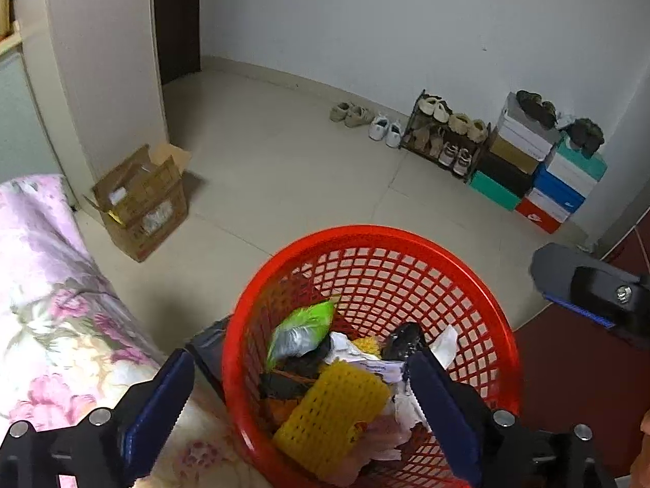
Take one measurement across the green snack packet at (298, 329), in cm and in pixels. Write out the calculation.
Physical span ≈ 3.2 cm
Edge pixels: (291, 312), (308, 351)
Span in pixels = √((308 − 291)² + (351 − 312)²) = 43 px
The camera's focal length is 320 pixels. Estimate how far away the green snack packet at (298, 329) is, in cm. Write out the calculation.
Distance = focal length × physical span ÷ span in pixels = 320 × 3.2 ÷ 43 = 23.8 cm
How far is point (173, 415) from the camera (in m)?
0.086
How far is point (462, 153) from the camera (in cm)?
133.4
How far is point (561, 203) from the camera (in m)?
1.174
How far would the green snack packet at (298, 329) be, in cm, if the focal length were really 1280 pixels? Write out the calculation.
Distance = focal length × physical span ÷ span in pixels = 1280 × 3.2 ÷ 43 = 95.3 cm
